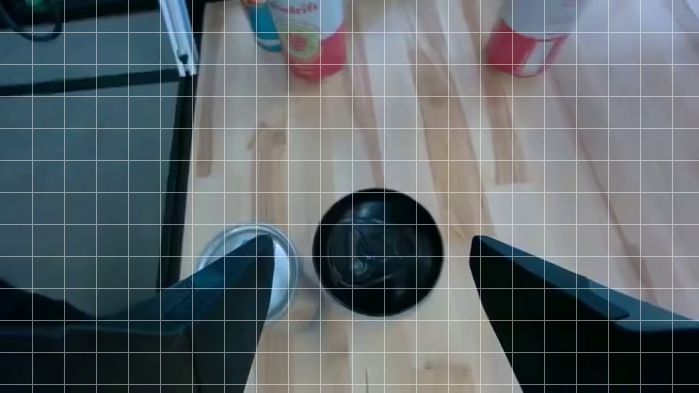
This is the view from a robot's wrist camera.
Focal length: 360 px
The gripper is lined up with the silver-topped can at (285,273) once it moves 41 mm to the left and 41 mm down.
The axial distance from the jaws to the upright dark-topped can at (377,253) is 36 mm.
